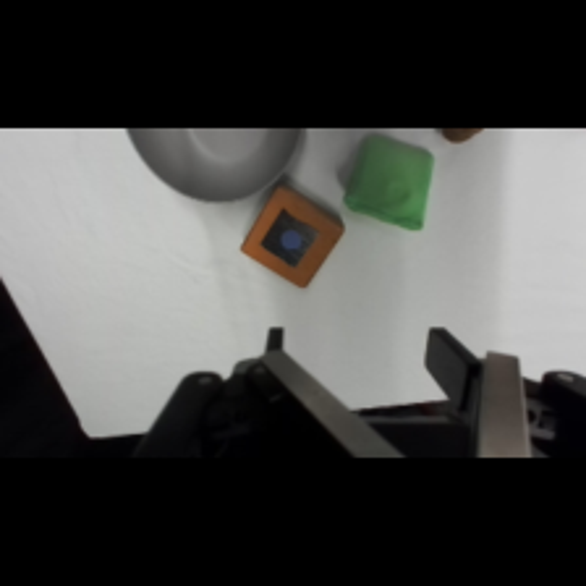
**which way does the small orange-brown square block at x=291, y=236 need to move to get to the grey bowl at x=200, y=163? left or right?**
Left.

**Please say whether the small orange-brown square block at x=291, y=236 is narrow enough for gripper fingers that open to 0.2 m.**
Yes.

